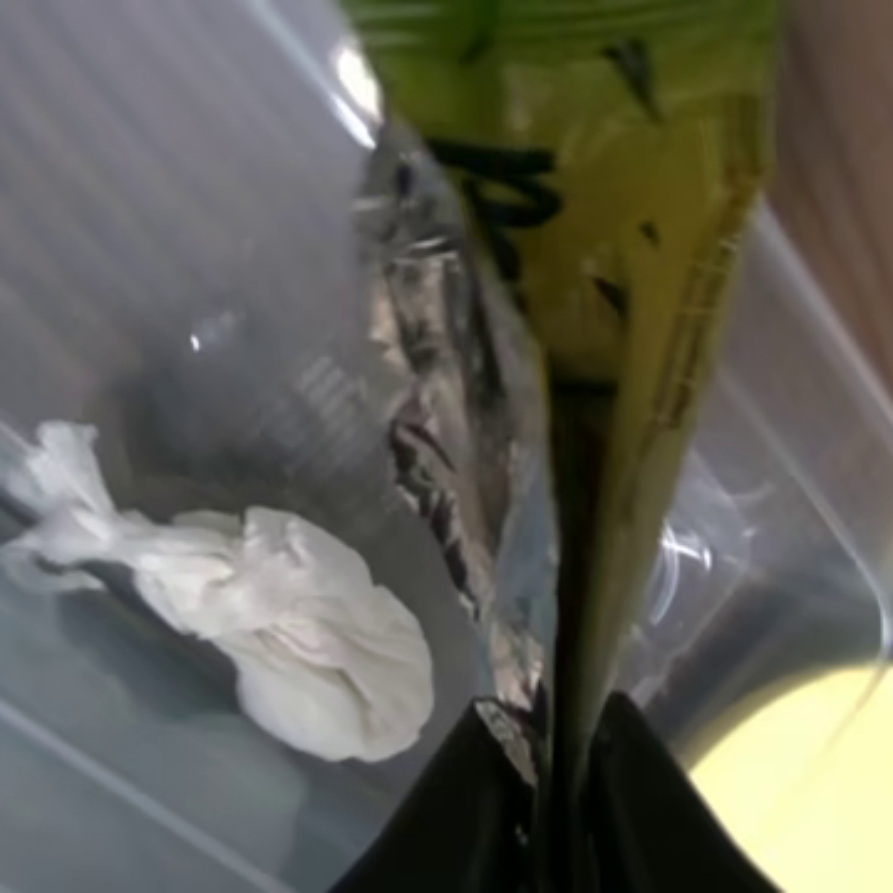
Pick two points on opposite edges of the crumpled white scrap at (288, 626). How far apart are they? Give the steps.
Physical span ~ 10.1 cm
Opposite edges: (25, 467), (431, 713)
Apparent span = sqrt((431 - 25)**2 + (713 - 467)**2) = 475 px
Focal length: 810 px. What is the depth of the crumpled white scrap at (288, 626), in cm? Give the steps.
Distance = focal length * physical span / apparent span = 810 * 10.1 / 475 = 17.2 cm
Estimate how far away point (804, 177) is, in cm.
24.6
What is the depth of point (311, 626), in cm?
16.9
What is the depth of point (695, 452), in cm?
24.2
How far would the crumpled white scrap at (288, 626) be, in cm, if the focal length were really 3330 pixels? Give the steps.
Distance = focal length * physical span / apparent span = 3330 * 10.1 / 475 = 70.8 cm
